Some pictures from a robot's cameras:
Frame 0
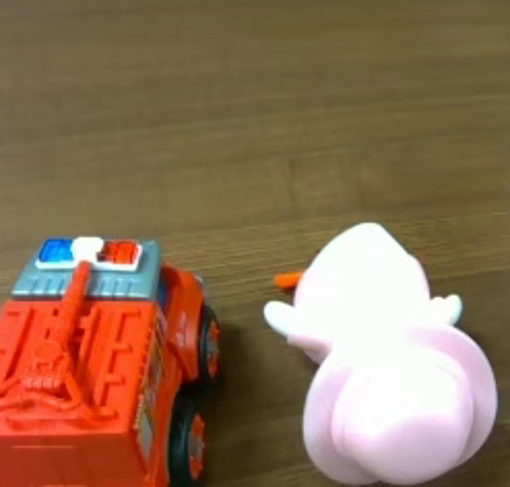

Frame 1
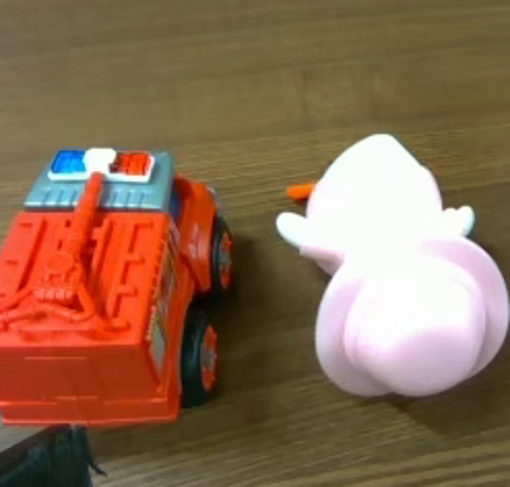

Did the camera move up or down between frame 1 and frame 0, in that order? up
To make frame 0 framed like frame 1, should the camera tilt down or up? down
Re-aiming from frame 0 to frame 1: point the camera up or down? down
